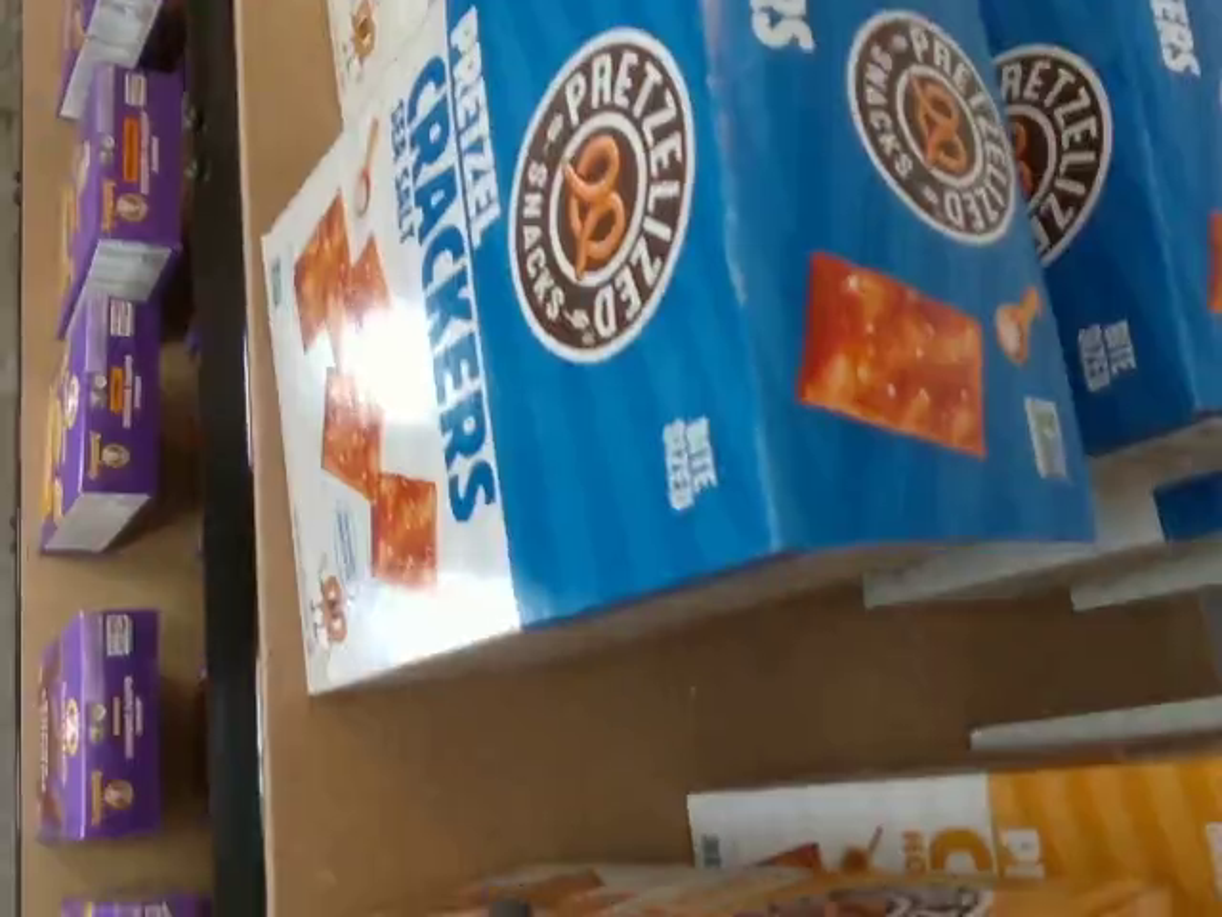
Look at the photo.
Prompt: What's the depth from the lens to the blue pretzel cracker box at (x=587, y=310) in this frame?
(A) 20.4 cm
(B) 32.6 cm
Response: A

